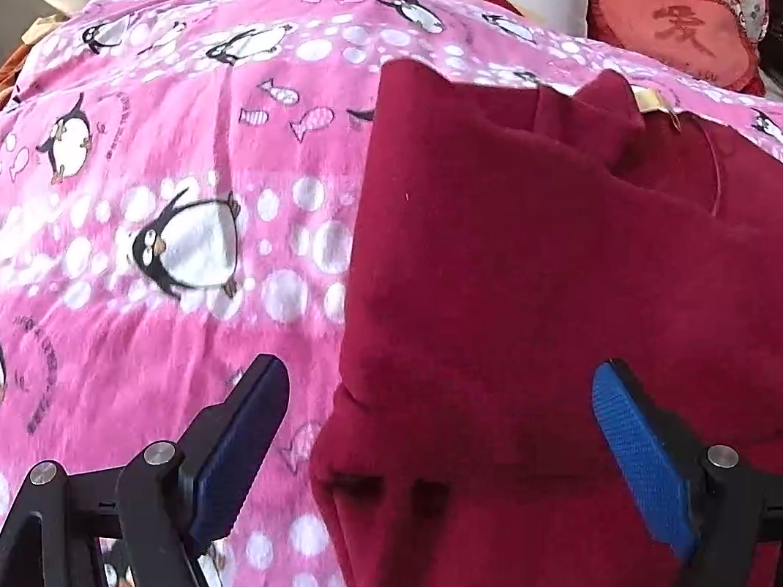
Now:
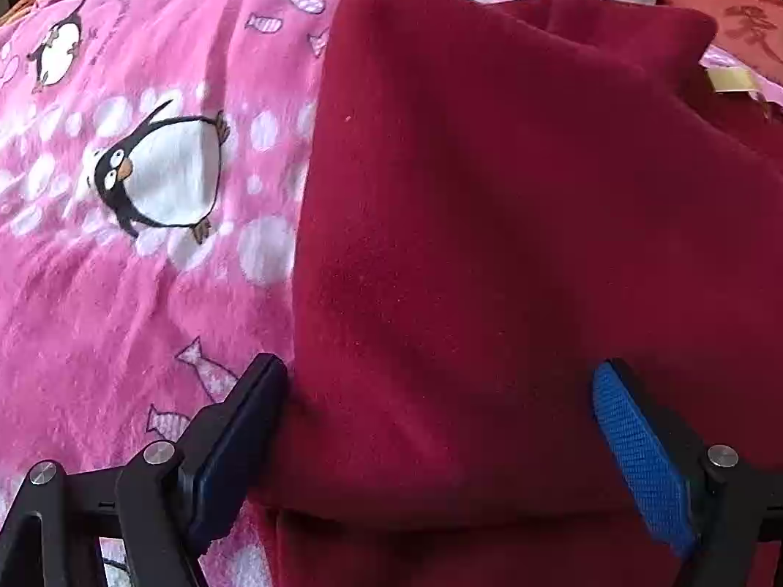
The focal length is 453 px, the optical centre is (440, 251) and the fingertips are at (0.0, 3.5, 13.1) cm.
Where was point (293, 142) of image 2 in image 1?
[291, 211]
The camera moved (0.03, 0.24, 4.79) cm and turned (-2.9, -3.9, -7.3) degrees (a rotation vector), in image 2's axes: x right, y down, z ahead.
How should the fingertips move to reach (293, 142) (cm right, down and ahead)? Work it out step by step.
In image 1: (291, 211)
Lens distortion: small
Without the rotation = (291, 211) rotated by (2.9, 3.9, 7.3) degrees = (331, 172)
Shift in x = 331 - 293 = 38 px
Pixels from centre = 331 - 440 = -109 px
Depth = (focal length * move right - pixels from centre * move ahead) / shift = (453 * 0.03 - (-109) * 4.79) / 38 = (13.59 - (-522.11)) / 38 = 535.7 / 38 = 14.1 cm
Right of the camera: about -4.9 cm
Down from the camera: about -3.6 cm
Offset = (right, down, depth) - fingertips = (-4.9, -3.6, 14.1) - (0.0, 3.5, 13.1) = (-4.9, -7.1, 1.0) cm
Would the fingertips close on that exact spot? no
